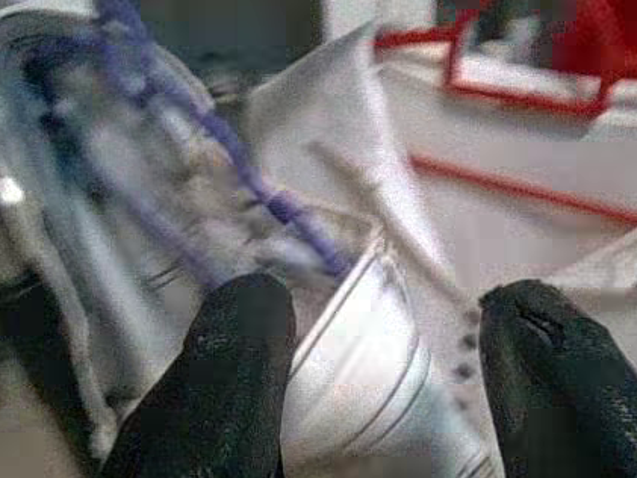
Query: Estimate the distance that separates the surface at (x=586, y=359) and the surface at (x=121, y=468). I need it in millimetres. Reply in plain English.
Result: Taking depth into account, the surface at (x=586, y=359) and the surface at (x=121, y=468) are 53 mm apart.
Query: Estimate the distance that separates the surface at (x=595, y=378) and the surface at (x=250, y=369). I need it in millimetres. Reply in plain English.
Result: Taking depth into account, the surface at (x=595, y=378) and the surface at (x=250, y=369) are 39 mm apart.
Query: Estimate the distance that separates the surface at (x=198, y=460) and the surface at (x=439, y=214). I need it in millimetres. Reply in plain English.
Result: Taking depth into account, the surface at (x=198, y=460) and the surface at (x=439, y=214) are 269 mm apart.
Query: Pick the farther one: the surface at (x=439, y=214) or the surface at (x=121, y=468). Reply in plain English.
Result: Between the surface at (x=439, y=214) and the surface at (x=121, y=468), the one lying at greater depth is the surface at (x=439, y=214).
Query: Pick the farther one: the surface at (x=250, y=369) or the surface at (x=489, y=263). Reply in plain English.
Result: Between the surface at (x=250, y=369) and the surface at (x=489, y=263), the more distant from the lens is the surface at (x=489, y=263).
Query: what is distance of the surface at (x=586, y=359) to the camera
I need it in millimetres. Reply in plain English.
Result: From the lens, the surface at (x=586, y=359) is about 71 mm away.
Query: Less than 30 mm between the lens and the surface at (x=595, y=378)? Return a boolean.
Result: False
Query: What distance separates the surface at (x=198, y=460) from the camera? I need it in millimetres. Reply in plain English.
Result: The distance from the camera to the surface at (x=198, y=460) is 60 mm.
